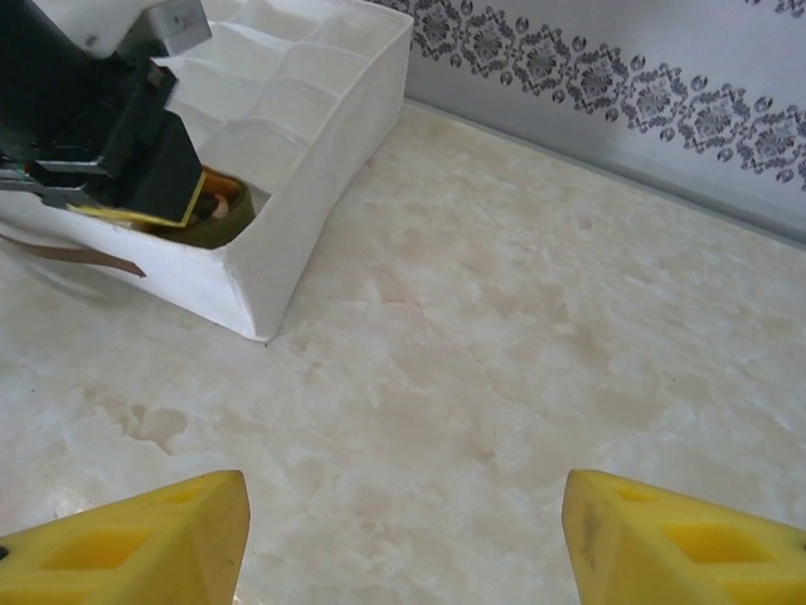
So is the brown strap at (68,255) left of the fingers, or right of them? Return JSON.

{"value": "left"}

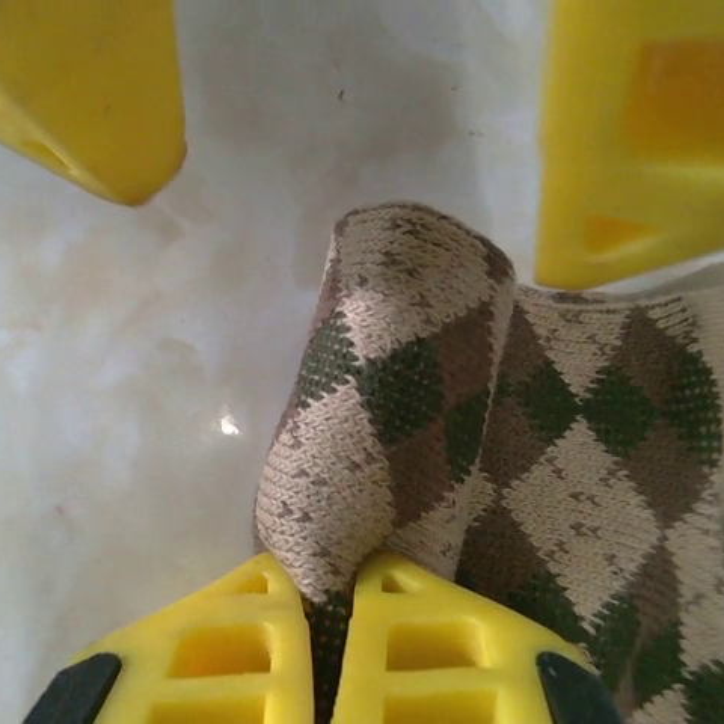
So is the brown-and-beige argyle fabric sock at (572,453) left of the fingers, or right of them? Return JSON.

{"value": "right"}

